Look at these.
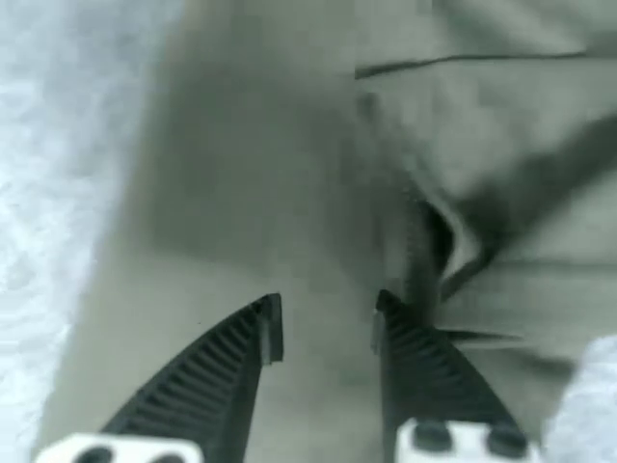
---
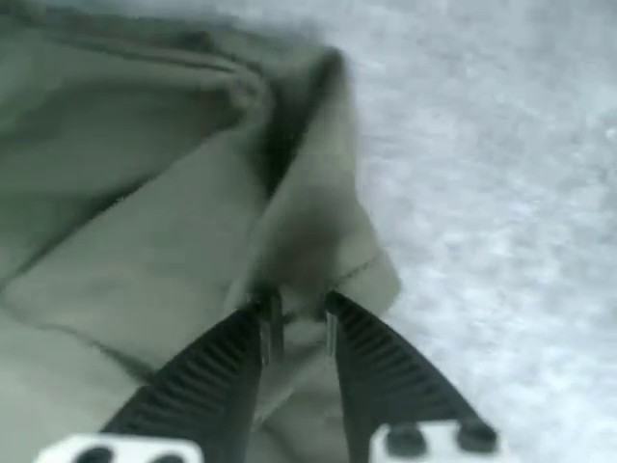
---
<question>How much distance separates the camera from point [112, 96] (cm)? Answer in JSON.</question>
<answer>{"estimate_cm": 11}</answer>
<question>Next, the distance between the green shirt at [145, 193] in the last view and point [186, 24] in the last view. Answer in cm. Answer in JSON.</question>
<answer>{"estimate_cm": 4}</answer>
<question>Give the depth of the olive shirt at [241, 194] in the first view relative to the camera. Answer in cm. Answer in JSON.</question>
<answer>{"estimate_cm": 13}</answer>
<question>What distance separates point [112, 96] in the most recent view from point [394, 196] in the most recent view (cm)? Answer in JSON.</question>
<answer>{"estimate_cm": 8}</answer>
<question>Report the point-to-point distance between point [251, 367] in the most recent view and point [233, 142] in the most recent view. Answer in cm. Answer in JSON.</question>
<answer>{"estimate_cm": 6}</answer>
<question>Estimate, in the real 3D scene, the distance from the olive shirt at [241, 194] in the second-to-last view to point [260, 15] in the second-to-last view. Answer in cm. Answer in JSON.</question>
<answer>{"estimate_cm": 5}</answer>
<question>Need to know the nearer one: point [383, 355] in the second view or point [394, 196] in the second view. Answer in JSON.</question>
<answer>{"estimate": "point [383, 355] in the second view"}</answer>
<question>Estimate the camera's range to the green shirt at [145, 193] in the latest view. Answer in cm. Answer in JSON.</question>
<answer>{"estimate_cm": 12}</answer>
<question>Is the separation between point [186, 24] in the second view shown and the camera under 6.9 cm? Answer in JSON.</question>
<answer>{"estimate": false}</answer>
